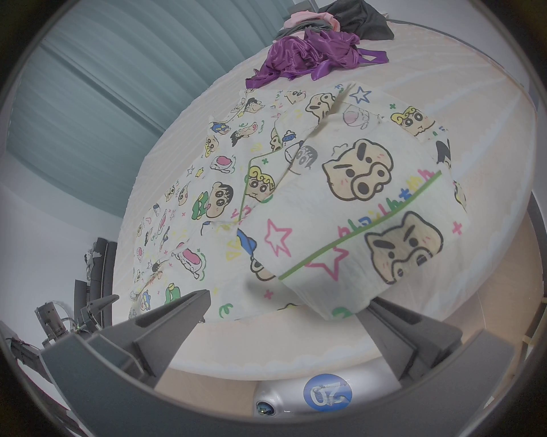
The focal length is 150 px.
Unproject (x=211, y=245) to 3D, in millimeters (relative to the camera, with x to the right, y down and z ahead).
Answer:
(-71, 31, 161)

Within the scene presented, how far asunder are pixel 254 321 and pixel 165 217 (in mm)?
298

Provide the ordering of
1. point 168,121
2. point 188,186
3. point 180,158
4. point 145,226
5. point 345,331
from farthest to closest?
point 168,121, point 180,158, point 145,226, point 188,186, point 345,331

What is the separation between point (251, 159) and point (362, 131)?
0.142 metres

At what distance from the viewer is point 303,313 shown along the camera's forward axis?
10.2 cm

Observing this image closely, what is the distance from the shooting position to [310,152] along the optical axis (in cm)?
15.4

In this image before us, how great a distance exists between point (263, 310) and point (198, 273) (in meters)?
0.097

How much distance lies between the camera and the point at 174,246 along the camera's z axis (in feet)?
0.737

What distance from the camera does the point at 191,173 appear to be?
0.944 ft

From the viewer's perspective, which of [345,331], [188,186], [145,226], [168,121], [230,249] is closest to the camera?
[345,331]

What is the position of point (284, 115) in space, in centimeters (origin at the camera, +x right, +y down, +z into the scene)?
(1.6, -14.3, 18.0)

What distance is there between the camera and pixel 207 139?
0.270 m

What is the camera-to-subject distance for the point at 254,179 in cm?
17.4

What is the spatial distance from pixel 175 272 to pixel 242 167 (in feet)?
0.590

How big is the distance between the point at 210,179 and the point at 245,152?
0.240 feet

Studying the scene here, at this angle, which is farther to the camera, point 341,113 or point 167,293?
point 167,293

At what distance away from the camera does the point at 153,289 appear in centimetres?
21.0

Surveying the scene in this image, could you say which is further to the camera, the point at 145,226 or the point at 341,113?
the point at 145,226

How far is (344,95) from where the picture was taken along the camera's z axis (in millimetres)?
149

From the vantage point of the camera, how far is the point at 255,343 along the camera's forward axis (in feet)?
0.363

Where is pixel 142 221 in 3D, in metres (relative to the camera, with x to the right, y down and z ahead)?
(-0.410, 0.010, 0.368)

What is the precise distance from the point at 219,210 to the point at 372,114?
0.229 metres
